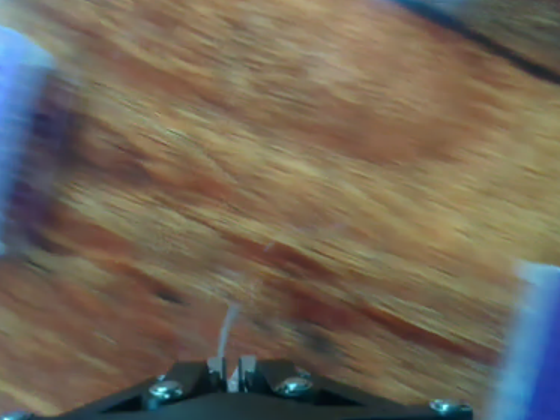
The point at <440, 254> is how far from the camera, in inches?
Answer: 14.9
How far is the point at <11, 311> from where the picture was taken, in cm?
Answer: 38.9
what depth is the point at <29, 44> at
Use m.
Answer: 0.368
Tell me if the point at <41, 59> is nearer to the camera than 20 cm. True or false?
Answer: false
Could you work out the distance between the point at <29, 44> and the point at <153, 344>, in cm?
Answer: 18.3
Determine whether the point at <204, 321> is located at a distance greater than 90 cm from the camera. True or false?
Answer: false
